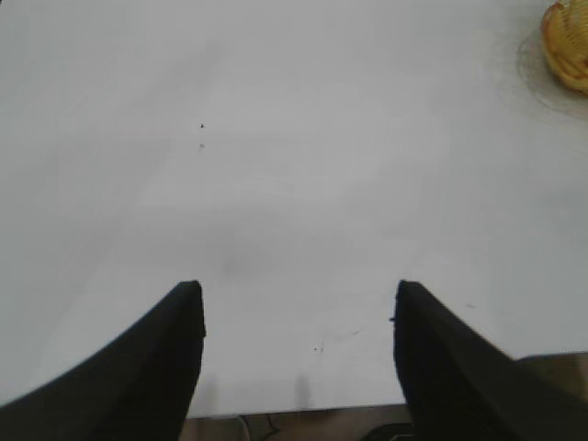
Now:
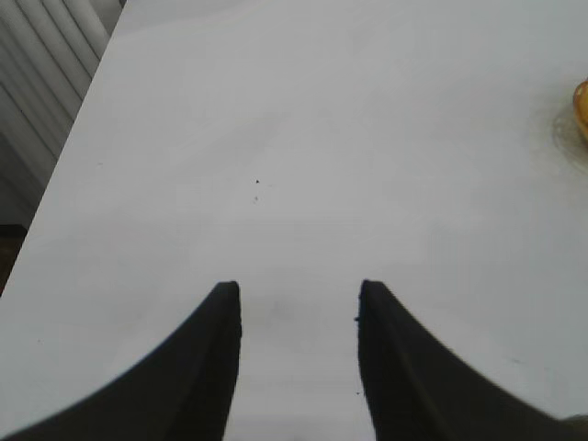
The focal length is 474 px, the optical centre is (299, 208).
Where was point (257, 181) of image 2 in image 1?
[201, 126]
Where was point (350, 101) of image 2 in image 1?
[301, 26]
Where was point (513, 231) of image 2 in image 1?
[473, 172]
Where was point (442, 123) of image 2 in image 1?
[402, 52]
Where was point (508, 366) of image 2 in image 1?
[464, 313]
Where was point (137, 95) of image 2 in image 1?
[55, 20]
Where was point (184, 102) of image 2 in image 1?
[111, 29]
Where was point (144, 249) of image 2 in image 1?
[78, 205]
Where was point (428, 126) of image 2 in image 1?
[387, 55]
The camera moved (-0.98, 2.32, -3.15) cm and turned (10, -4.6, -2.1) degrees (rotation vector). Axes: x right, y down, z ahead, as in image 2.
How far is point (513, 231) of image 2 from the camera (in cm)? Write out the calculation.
Same point in image 1: (473, 172)
Lens distortion: small
With the camera's turn undone = (473, 172) rotated by (-10, 4.6, 2.1) degrees = (518, 263)
Parallax in y = 263 - 231 = 32 px
Pixels from centre = 263 - 208 = 55 px
Depth = (focal length * move down - pixels from centre * move ahead) / parallax = (474 * 2.32 - 55 * (-3.15)) / 32 = (1099.68 - (-173.25)) / 32 = 1272.93 / 32 = 39.8 cm
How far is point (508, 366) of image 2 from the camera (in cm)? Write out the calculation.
Same point in image 1: (464, 313)
Lens distortion: small
With the camera's turn undone = (464, 313) rotated by (-10, 4.6, 2.1) degrees = (513, 417)
Parallax in y = 417 - 366 = 51 px
Pixels from centre = 417 - 208 = 209 px
Depth = (focal length * move down - pixels from centre * move ahead) / parallax = (474 * 2.32 - 209 * (-3.15)) / 51 = (1099.68 - (-658.35)) / 51 = 1758.03 / 51 = 34.5 cm
